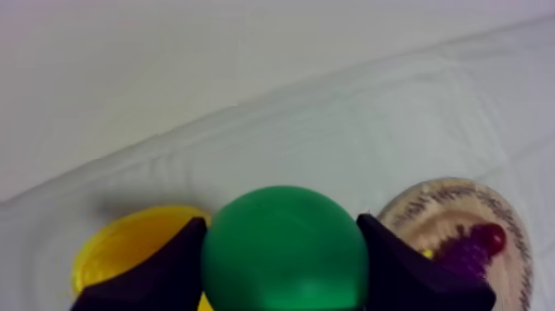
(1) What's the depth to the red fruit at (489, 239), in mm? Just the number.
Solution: 369
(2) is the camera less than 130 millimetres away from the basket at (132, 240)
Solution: no
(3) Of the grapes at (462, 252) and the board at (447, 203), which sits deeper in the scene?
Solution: board
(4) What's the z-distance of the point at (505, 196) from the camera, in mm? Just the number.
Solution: 429
